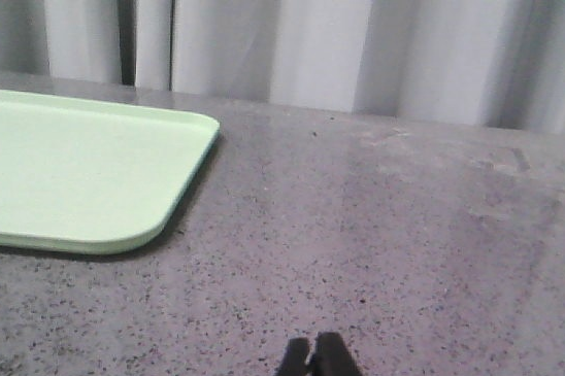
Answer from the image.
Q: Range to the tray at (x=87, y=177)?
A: 37.2cm or so.
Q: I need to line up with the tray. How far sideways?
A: Best guess: 16.9cm to the left.
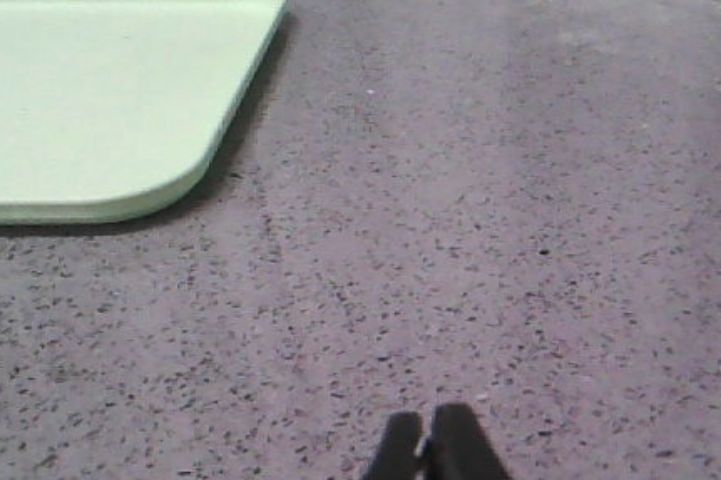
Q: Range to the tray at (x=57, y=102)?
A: 37.1cm or so.
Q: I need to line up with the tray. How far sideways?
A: Best guess: 17.0cm to the left.
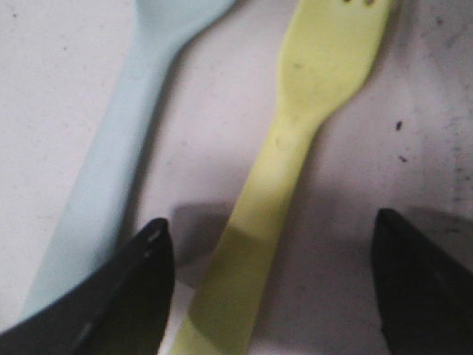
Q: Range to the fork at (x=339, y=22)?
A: 11.6cm or so.
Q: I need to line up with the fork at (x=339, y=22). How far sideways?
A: Best guess: 1.5cm to the right.
